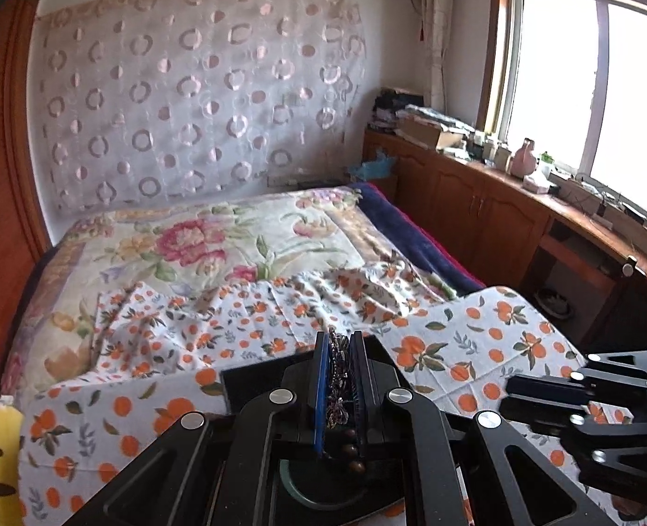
Q: For this image, determine the depth of pixel (119, 403). (in cm) A rough figure will do. Tell me briefly.
A: The estimated depth of pixel (119, 403) from the camera is 20 centimetres.
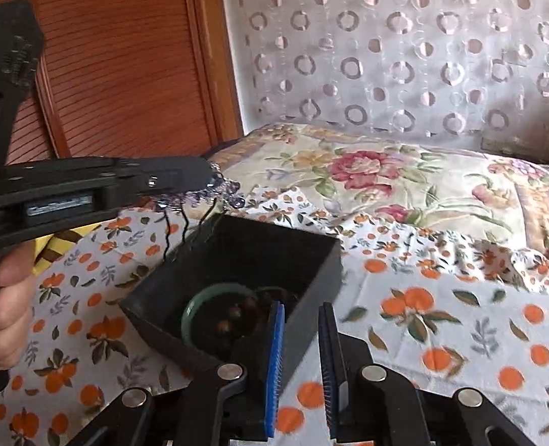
Q: For this image, determine the depth of the black box seen at (252, 259). (in cm) A rough figure will do. Tell me briefly.
A: The estimated depth of the black box seen at (252, 259) from the camera is 28 centimetres.
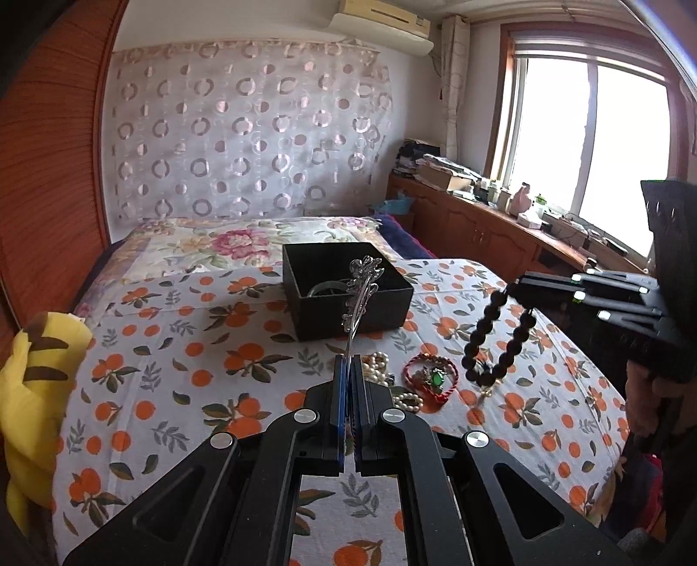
Q: For this image, determine the depth of pixel (455, 384). (in cm) A rough figure will do. Tell me briefly.
A: The estimated depth of pixel (455, 384) from the camera is 25 centimetres.
